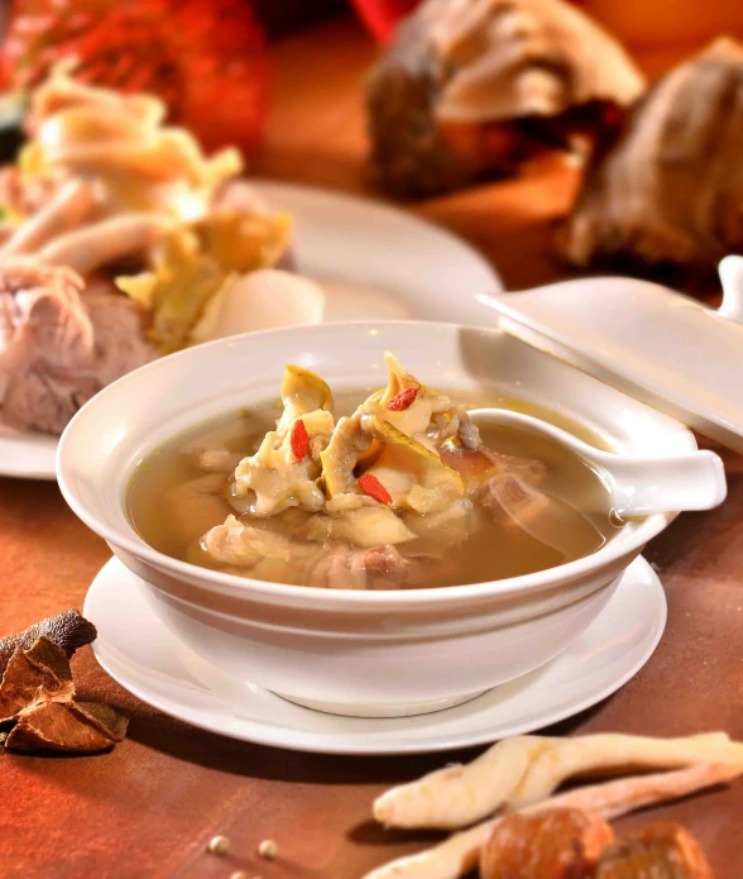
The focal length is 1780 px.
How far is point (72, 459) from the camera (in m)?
0.53
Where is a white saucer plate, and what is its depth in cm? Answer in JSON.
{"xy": [356, 735], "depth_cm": 49.1}
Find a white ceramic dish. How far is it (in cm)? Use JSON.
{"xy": [340, 620], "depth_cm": 46.1}
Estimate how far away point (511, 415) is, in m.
0.58
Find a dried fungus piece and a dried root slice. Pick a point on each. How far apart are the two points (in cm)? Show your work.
Dried fungus piece: at (67, 727), depth ≈ 50.8 cm
Dried root slice: at (461, 788), depth ≈ 46.8 cm
Difference across the image ≈ 11.1 cm
Depth difference = 50.8 - 46.8 = 4.0 cm
Total distance = √(difference across the image² + depth difference²) = √(11.1² + 4.0²) = 11.8 cm
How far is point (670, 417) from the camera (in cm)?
53.9
